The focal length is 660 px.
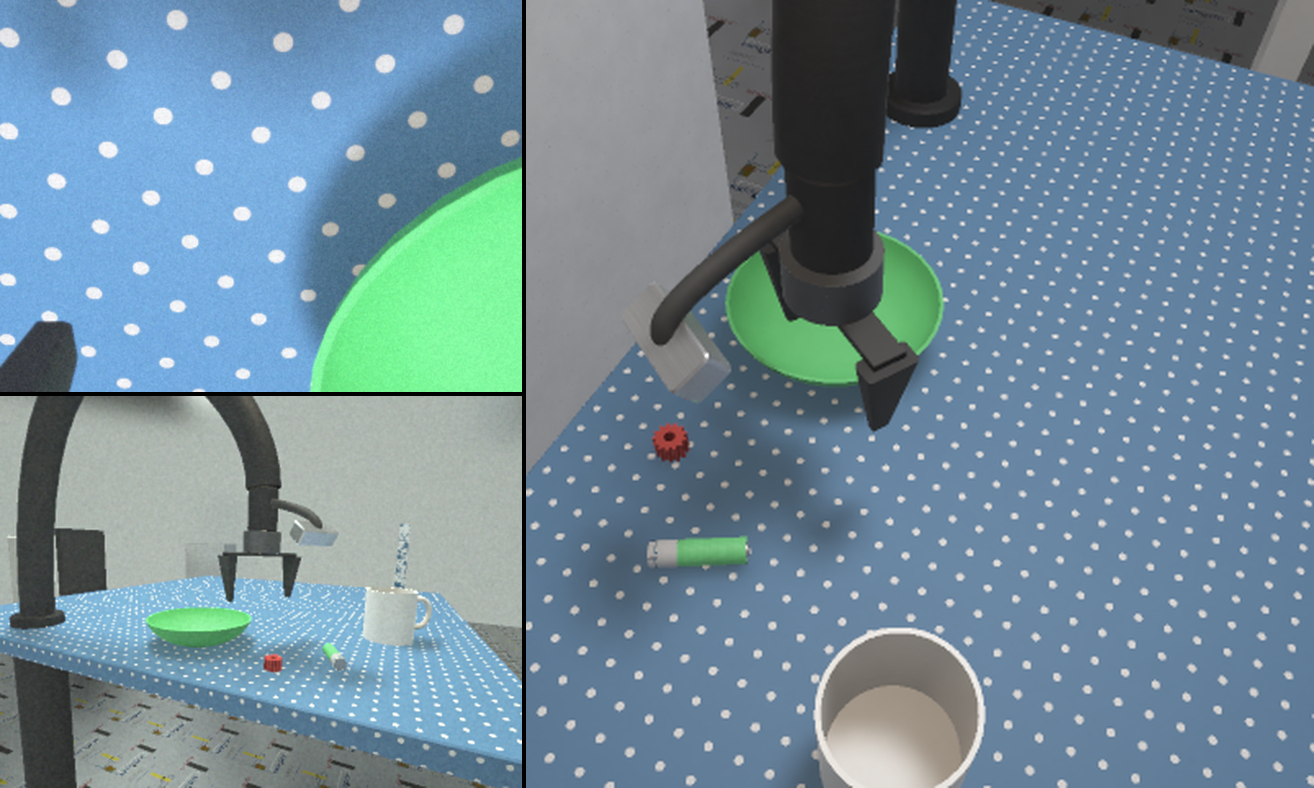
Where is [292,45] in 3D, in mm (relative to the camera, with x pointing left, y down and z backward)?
(-8, -41, -180)

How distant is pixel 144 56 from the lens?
0.182 m

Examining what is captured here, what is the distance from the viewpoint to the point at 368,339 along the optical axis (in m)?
0.219

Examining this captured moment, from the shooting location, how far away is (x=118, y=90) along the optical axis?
0.187 m

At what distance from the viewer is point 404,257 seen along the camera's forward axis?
201 mm

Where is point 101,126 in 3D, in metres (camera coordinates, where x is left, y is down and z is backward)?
(0.047, -0.020, -0.194)

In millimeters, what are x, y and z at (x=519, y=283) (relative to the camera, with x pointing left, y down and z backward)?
(-87, 29, -220)

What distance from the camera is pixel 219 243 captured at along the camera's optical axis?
21.7cm

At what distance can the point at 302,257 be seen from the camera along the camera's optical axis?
0.722ft

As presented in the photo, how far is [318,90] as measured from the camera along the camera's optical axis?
187mm

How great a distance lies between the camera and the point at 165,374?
0.252m

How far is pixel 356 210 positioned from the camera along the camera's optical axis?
0.687 ft
